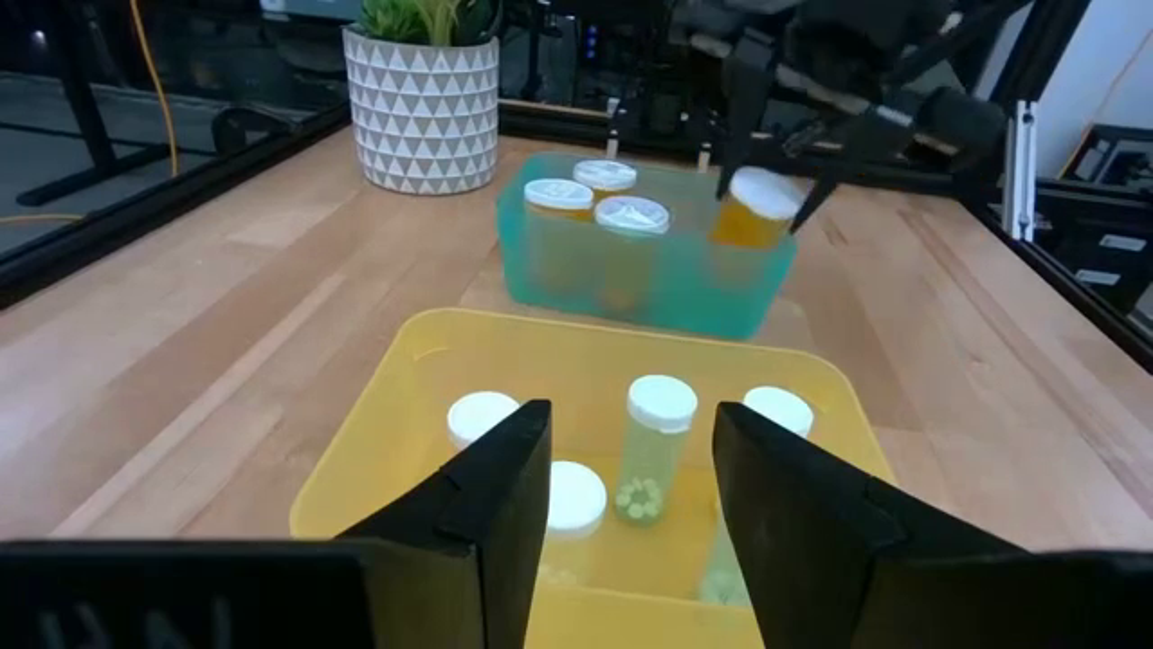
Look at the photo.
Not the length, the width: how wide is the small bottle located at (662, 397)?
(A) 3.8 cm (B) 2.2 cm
B
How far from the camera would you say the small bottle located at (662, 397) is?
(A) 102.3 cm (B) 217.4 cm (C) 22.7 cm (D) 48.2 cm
C
